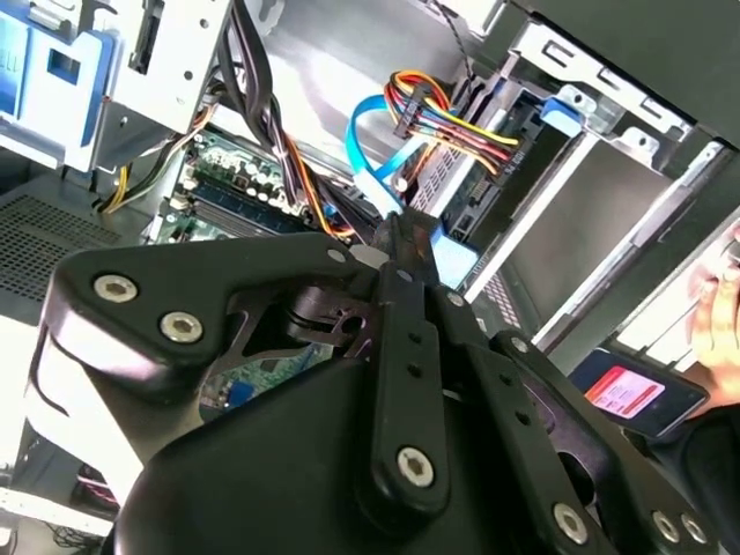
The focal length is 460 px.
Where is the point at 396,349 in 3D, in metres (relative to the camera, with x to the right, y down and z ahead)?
(0.005, 0.014, 0.087)

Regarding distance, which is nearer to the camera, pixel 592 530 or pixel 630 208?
pixel 592 530

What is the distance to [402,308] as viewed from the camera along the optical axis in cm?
10.4

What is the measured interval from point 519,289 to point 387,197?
0.178m

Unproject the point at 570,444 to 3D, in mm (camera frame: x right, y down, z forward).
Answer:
(46, 38, 103)

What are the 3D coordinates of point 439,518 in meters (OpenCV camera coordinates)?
(0.010, 0.036, 0.067)

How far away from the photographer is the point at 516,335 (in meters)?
0.124

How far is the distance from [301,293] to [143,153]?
0.590 ft

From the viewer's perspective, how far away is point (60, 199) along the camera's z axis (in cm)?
34.0

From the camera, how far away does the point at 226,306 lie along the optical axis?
80 mm

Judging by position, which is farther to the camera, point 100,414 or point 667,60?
point 667,60

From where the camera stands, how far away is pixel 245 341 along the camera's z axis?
0.100 meters

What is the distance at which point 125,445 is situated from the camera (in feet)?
0.211

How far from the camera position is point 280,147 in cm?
27.6

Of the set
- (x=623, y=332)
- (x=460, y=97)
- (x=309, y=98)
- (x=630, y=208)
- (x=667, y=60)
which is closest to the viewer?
(x=667, y=60)

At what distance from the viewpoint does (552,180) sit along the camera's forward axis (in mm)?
206

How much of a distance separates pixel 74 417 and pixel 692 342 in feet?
1.662

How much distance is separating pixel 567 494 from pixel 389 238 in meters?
0.088

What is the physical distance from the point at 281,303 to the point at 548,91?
147mm

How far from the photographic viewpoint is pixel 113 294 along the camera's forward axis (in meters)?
0.070

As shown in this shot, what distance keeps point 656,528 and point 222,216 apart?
0.320 metres

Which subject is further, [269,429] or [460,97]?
[460,97]

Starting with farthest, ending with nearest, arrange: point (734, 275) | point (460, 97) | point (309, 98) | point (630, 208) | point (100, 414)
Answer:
point (734, 275)
point (309, 98)
point (460, 97)
point (630, 208)
point (100, 414)
